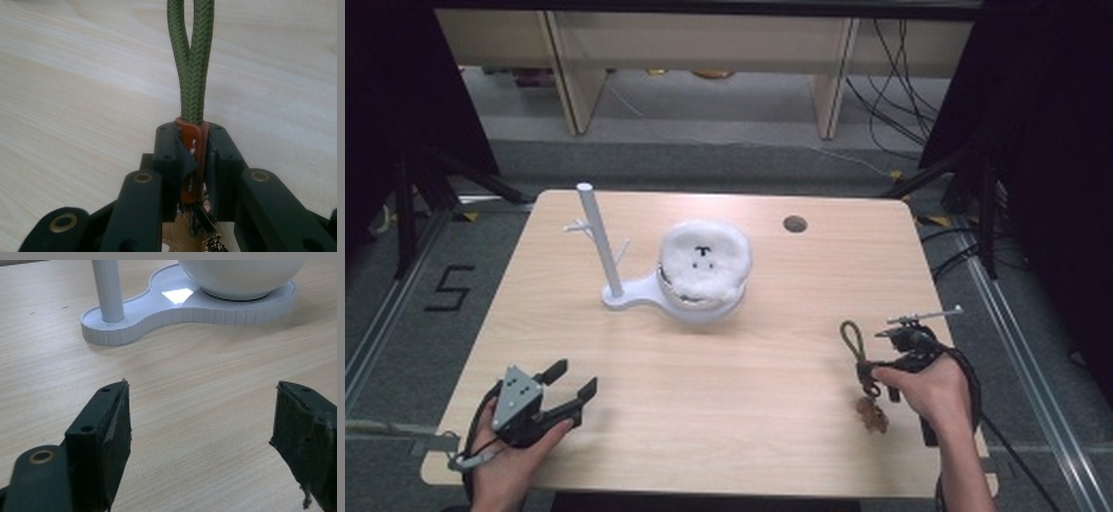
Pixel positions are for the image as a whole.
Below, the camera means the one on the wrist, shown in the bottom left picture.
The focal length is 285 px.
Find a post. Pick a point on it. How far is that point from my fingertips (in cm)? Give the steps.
Where the fingertips would meet: at (204, 400), depth ≈ 11.4 cm
Post: at (105, 269), depth ≈ 22.0 cm
Ahead = object depth - fingertip depth = 22.0 - 11.4 = 10.6 cm
Right of the fingertips ≈ -6.8 cm
Down from the fingertips ≈ -9.4 cm
Total distance = sqrt(ahead^2 + right^2 + down^2) = sqrt(10.6^2 + (-6.8)^2 + (-9.4)^2) = 15.7 cm
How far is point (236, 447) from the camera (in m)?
0.155
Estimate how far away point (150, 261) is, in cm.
43.9
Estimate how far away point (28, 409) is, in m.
0.176
